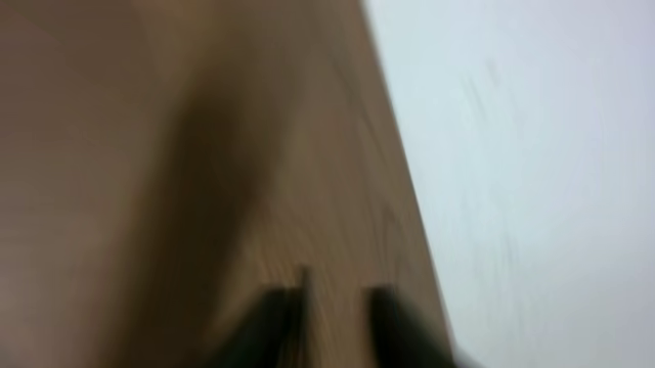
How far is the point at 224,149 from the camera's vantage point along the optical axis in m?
0.343

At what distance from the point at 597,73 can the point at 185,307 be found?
506 mm

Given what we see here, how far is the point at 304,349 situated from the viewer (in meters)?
0.402

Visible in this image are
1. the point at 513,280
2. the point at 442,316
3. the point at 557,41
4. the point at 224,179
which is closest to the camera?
the point at 224,179

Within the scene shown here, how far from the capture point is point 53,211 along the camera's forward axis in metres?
0.241

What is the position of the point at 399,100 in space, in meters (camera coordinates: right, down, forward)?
(0.114, -0.137, 0.543)

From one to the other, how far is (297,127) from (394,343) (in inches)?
14.69

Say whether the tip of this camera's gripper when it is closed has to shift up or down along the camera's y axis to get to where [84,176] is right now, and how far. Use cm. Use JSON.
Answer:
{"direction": "up", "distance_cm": 4.0}

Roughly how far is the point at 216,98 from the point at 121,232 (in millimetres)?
155

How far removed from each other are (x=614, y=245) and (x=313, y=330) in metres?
0.423

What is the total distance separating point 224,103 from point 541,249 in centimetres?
50.6

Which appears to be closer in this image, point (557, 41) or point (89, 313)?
point (89, 313)

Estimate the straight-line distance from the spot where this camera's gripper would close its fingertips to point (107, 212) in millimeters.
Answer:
246

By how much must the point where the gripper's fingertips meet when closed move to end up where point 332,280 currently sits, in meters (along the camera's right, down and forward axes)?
(0.004, 0.094, 0.348)

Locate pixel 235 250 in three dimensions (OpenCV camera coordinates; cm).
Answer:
(-9.8, 6.9, 34.4)

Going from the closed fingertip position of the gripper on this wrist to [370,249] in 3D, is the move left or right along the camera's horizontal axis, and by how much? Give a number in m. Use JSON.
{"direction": "right", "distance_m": 0.064}

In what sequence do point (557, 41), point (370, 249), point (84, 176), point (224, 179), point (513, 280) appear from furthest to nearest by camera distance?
point (513, 280), point (370, 249), point (557, 41), point (224, 179), point (84, 176)

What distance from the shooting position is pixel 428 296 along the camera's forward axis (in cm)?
62.7

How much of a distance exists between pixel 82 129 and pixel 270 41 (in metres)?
0.225

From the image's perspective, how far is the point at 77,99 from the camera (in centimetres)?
25.5

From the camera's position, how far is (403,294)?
0.566 meters

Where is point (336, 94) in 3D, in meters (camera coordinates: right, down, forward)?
(0.009, -0.128, 0.475)

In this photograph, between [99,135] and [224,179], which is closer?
[99,135]

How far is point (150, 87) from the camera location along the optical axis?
0.968 ft

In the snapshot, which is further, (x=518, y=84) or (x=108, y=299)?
(x=518, y=84)

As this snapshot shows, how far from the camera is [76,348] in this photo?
245mm

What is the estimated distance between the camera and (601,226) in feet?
1.471
